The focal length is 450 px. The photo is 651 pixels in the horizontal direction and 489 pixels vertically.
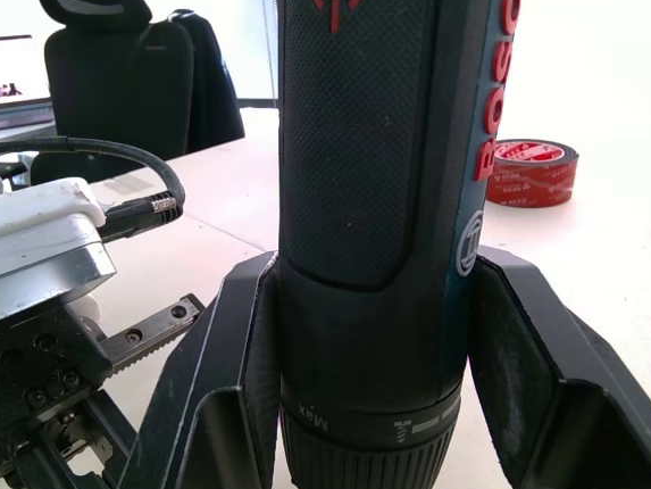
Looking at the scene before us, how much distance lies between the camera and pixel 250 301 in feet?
0.240

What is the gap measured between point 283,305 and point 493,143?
1.75 inches

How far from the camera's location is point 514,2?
0.204 feet

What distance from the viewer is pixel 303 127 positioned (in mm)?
68

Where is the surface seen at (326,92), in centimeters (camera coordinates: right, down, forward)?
(0.0, -2.2, 6.4)

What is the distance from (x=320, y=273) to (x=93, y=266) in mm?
62

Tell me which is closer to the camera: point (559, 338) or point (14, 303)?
point (559, 338)

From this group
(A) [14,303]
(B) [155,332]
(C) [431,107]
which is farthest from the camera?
(B) [155,332]

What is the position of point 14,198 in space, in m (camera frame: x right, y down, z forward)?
(-0.072, -0.011, 0.103)

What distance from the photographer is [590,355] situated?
0.060m

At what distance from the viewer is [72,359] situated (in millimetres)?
138

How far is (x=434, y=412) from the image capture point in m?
0.082

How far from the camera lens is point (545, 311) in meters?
0.066

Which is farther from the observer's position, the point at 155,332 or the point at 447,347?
the point at 155,332

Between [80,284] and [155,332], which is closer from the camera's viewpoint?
[80,284]

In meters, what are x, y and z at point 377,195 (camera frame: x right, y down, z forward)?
(0.008, -0.007, 0.066)

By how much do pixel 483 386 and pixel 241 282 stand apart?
4.6 centimetres

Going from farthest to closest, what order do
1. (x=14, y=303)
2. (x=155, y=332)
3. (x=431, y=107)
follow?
(x=155, y=332), (x=14, y=303), (x=431, y=107)

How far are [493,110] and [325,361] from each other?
1.90 inches

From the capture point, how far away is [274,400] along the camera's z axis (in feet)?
0.263

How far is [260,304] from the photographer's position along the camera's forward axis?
75 millimetres

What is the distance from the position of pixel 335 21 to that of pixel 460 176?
0.091 feet

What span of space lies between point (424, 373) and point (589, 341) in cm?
2.6
